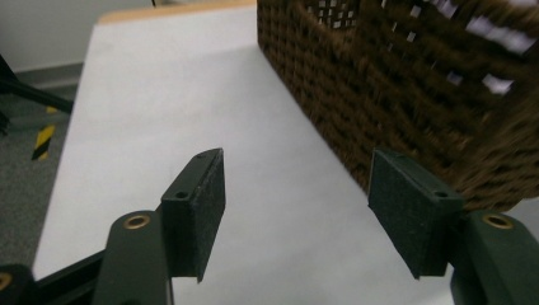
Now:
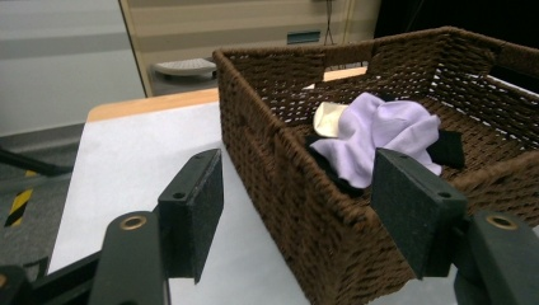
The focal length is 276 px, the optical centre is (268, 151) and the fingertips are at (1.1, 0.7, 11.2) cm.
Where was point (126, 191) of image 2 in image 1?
[147, 92]
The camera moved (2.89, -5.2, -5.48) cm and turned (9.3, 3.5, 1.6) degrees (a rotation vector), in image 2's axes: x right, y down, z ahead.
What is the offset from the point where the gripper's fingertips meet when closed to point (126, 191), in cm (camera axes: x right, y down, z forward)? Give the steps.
Same point in image 1: (147, 92)
Lens distortion: small
Without the rotation = (147, 92) rotated by (-9.3, -3.5, -1.6) degrees = (128, 140)
Disparity in y = 140 - 191 = -51 px
Pixels from centre = 140 - 151 = -11 px
Depth = (focal length * move down - pixels from centre * move ahead) / disparity = (276 * (-5.2) - (-11) * (-5.48)) / (-51) = (-1435.2 - 60.28) / (-51) = -1495.48 / (-51) = 29.3 cm
Right of the camera ≈ -15.2 cm
Down from the camera ≈ 4.2 cm
From the fingertips = (right, down, depth) - fingertips = (-15.2, 4.2, 29.3) - (1.1, 0.7, 11.2) = (-16.3, 3.5, 18.1) cm
Between the fingers? no
